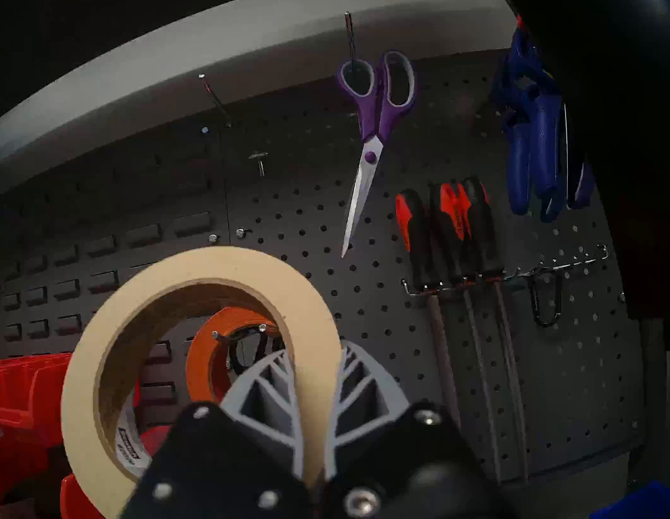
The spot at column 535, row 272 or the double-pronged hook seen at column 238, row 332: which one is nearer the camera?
the double-pronged hook seen at column 238, row 332

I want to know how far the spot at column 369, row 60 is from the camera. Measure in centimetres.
50.5 centimetres

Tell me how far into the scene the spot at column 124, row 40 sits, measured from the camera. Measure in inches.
16.4 inches

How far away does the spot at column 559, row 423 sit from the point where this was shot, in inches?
11.6 inches

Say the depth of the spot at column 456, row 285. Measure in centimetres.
30.7 centimetres

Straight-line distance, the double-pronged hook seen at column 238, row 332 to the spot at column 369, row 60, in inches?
19.8 inches

